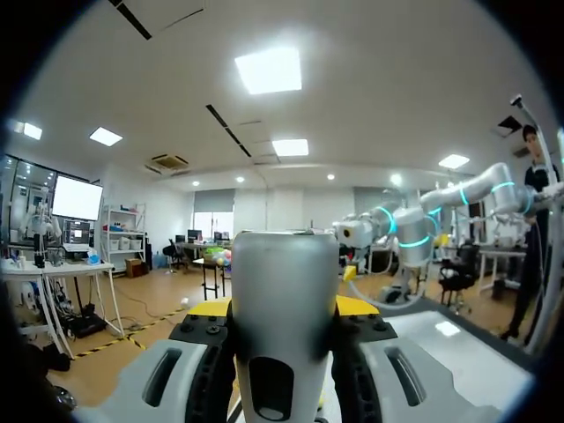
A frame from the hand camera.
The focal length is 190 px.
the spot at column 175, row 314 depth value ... 1.9 metres
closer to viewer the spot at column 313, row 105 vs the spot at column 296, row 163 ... the spot at column 313, row 105
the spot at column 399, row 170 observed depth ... 3.9 metres
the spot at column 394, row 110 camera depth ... 1.9 metres
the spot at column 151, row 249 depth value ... 3.9 metres
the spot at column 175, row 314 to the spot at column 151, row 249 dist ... 2.9 metres
